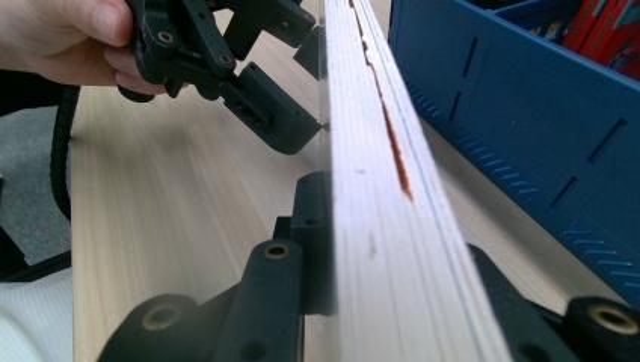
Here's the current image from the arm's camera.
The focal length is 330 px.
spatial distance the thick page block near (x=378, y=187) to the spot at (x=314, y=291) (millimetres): 31
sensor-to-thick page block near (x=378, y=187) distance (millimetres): 63
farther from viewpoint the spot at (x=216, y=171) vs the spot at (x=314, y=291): spot at (x=216, y=171)
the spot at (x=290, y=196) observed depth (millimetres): 213
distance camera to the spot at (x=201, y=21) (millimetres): 134
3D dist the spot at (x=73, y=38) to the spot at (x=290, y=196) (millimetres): 148
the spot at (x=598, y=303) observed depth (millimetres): 58
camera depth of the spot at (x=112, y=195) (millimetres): 224
